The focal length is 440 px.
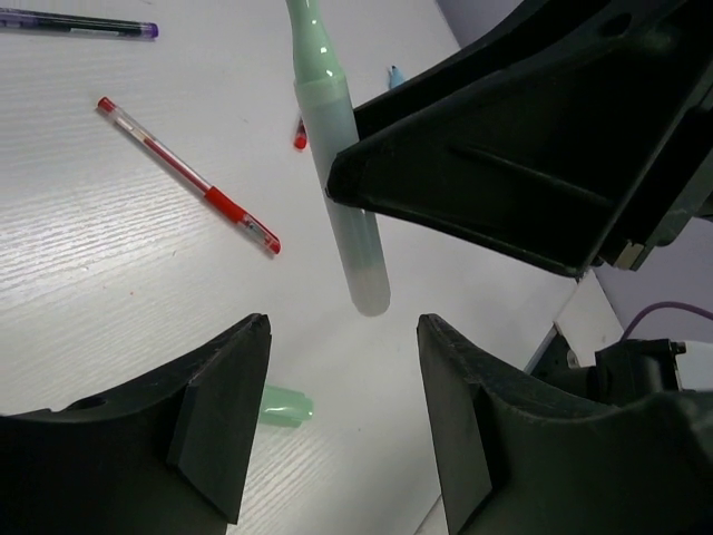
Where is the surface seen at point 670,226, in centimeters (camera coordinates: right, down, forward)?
(9.0, -1.4, 12.5)

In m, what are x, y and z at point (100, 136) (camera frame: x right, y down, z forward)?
(-0.162, -0.086, 0.269)

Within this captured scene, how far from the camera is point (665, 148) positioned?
0.124m

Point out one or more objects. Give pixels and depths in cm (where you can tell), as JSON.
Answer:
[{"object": "red pen", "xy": [189, 176], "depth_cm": 29.6}, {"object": "mint cap", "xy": [286, 406], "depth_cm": 28.5}, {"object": "purple-tipped clear pen", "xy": [78, 22]}]

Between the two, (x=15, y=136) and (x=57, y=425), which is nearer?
(x=57, y=425)

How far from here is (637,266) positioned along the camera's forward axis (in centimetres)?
13.0

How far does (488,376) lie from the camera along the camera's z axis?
0.289 feet

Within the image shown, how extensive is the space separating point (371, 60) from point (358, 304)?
0.417 m

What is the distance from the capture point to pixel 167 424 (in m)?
0.074

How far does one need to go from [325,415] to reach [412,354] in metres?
0.109

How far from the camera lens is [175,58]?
321 mm

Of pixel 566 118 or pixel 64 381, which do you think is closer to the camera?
pixel 566 118

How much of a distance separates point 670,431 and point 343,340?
31.8 centimetres

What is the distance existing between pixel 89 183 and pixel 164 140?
2.38 inches

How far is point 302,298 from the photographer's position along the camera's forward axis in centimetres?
33.2

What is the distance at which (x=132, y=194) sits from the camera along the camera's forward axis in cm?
27.2

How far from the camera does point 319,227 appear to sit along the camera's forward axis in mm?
364

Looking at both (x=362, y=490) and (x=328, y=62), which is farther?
(x=362, y=490)
